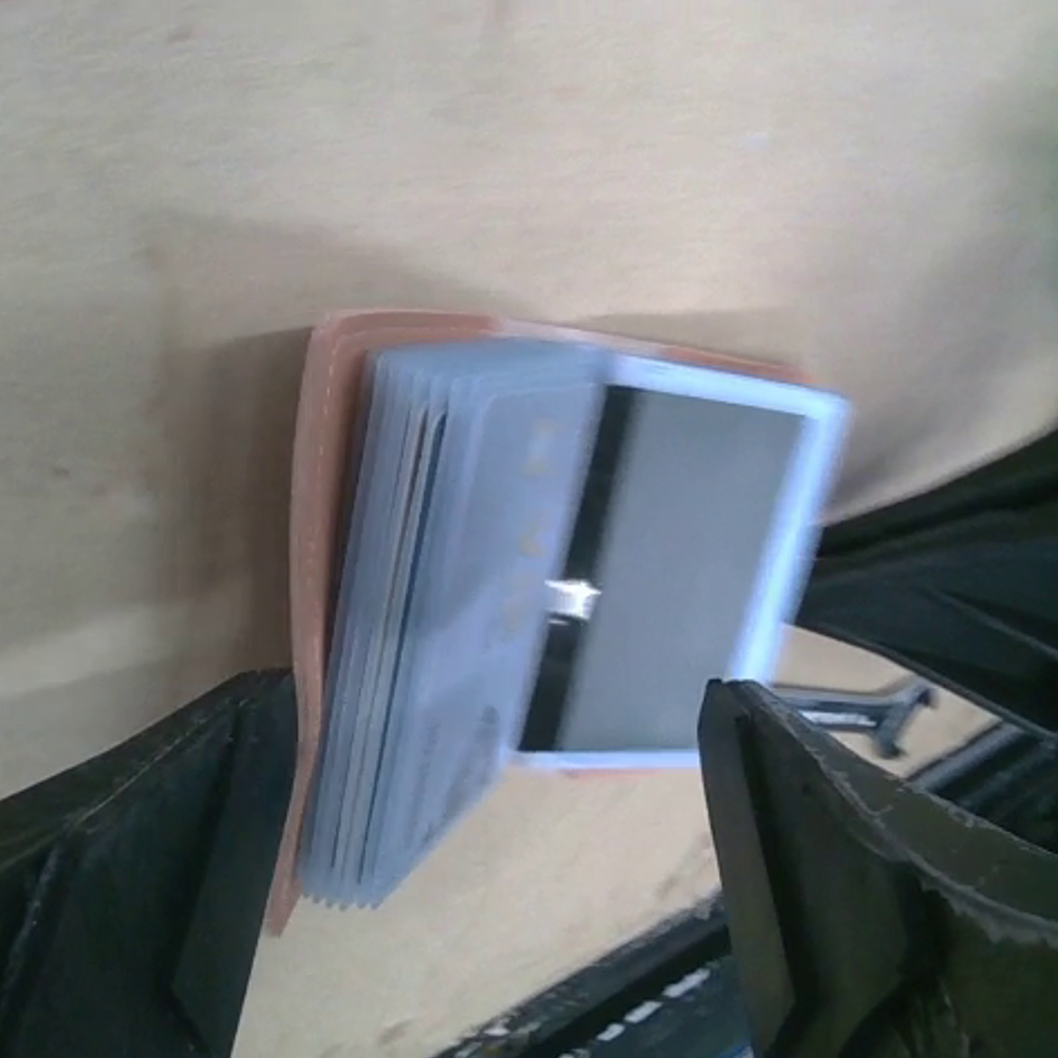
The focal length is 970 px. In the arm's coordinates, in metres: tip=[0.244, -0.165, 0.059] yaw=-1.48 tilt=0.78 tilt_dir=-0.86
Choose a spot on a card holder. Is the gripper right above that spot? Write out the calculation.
Card holder: at (312, 552)
Going straight down, the gripper lands at: (441, 647)
Gap right in the image ≈ -0.016 m
Gap up in the image ≈ 0.016 m
Image right, in the arm's axes = (cos(yaw), sin(yaw)) = (cos(-1.48), sin(-1.48)) = (0.091, -0.996)
Image up, in the arm's axes = (-sin(yaw), cos(yaw)) = (0.996, 0.091)
Move = gap right × image right + gap up × image up = -0.016 × (0.091, -0.996) + 0.016 × (0.996, 0.091) = (0.014, 0.017) m
Target = tip + move = (0.244, -0.165) + (0.014, 0.017) = (0.258, -0.148) m
Distance to move = √(0.014² + 0.017²) = 0.022 m
Lined up (within 0.02 m)? 0.022 ≥ 0.02, so no
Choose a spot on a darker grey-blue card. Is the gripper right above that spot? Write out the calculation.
Darker grey-blue card: at (684, 561)
Going straight down, the gripper lands at: (441, 647)
Gap right in the image ≈ 0.073 m
Gap up in the image ≈ -0.011 m (measured parallel to the ground, though from here the point appears above the landing spot)
Image right, in the arm's axes = (cos(yaw), sin(yaw)) = (cos(-1.48), sin(-1.48)) = (0.091, -0.996)
Image up, in the arm's axes = (-sin(yaw), cos(yaw)) = (0.996, 0.091)
Move = gap right × image right + gap up × image up = 0.073 × (0.091, -0.996) + (-0.011) × (0.996, 0.091) = (-0.004, -0.074) m
Target = tip + move = (0.244, -0.165) + (-0.004, -0.074) = (0.240, -0.239) m
Distance to move = √((-0.004)² + (-0.074)²) = 0.074 m
Lined up (within 0.02 m)? 0.074 ≥ 0.02, so no
